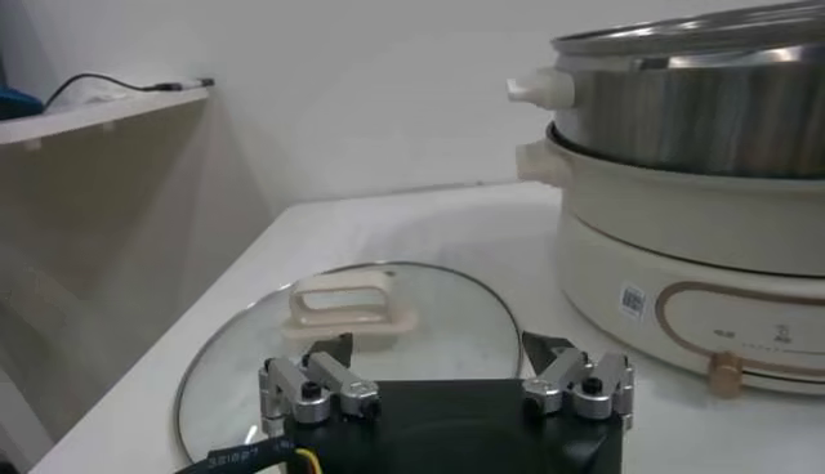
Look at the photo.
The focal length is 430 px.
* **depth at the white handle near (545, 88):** 30 cm.
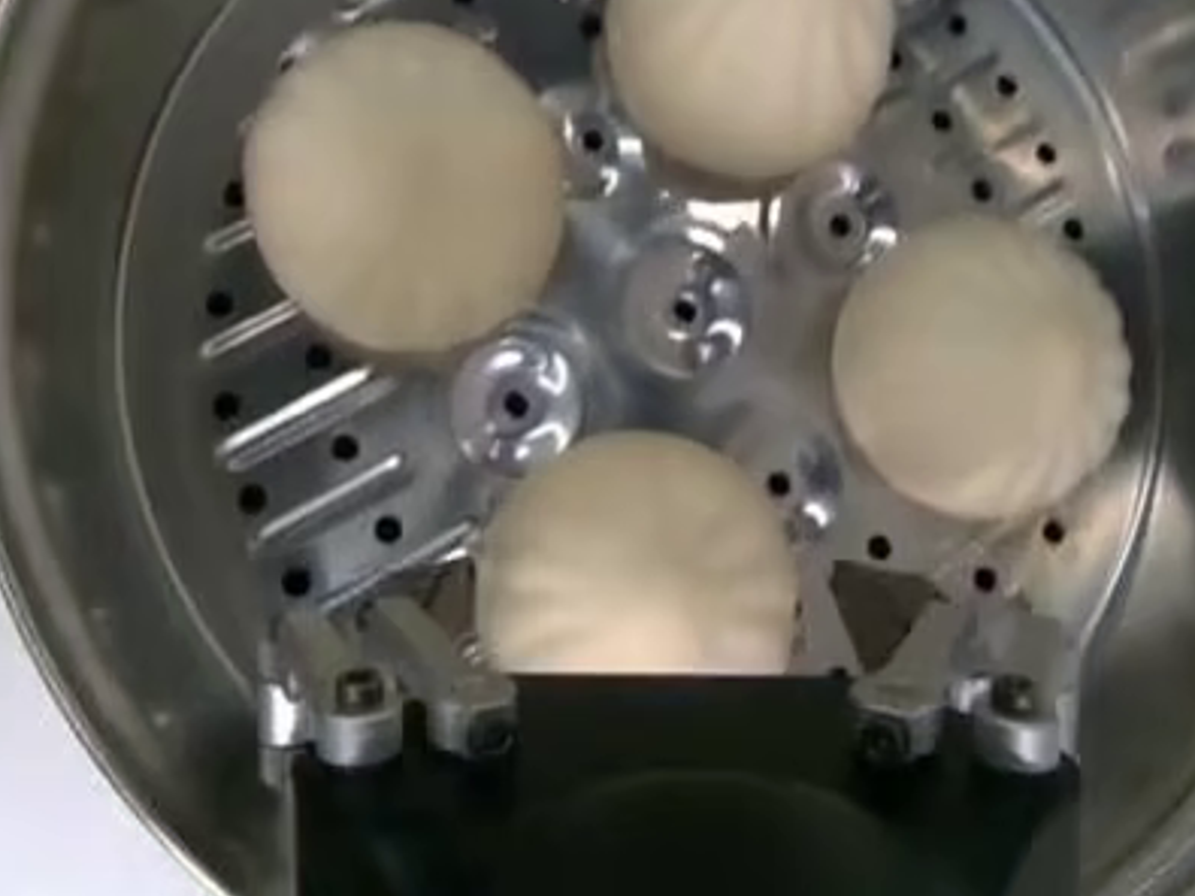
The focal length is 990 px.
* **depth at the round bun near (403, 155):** 22 cm.
